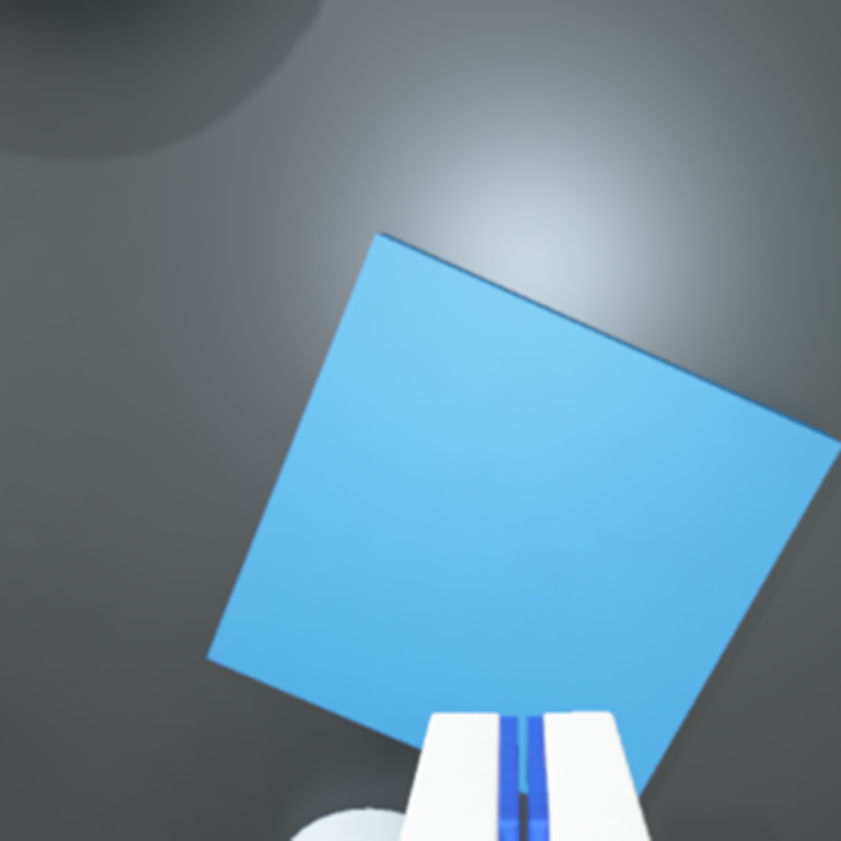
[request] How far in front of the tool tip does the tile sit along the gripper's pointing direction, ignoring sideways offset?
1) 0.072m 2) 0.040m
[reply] 1
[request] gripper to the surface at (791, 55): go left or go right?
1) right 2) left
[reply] 1
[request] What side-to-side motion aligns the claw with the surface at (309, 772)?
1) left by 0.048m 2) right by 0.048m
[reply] 1
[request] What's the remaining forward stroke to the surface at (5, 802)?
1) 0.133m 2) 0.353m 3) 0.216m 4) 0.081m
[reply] 4
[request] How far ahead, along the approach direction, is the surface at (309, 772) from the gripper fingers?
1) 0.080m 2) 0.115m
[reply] 1
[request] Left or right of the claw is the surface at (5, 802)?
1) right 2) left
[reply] 2
